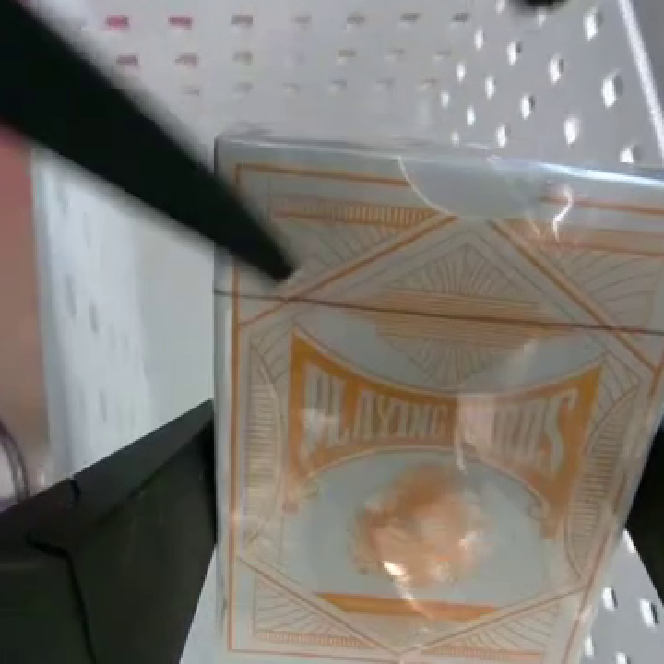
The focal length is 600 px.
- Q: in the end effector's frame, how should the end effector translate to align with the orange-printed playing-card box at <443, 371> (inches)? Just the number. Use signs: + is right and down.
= 0.0, -0.7
